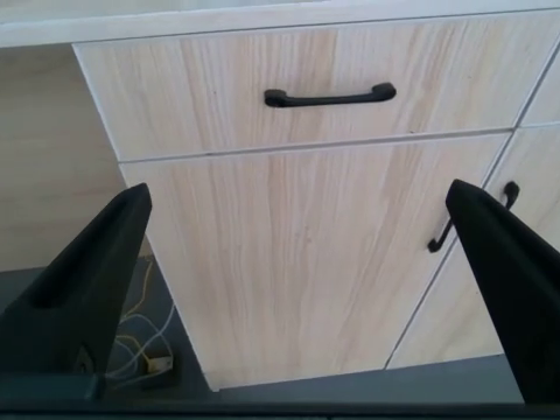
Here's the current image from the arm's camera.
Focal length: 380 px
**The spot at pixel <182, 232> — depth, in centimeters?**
53.6

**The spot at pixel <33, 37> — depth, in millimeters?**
303

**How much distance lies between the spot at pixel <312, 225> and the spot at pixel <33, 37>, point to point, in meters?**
0.406

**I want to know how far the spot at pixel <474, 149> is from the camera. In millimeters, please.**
511

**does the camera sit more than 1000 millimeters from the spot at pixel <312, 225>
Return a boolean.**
false

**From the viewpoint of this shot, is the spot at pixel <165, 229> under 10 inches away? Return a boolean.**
false

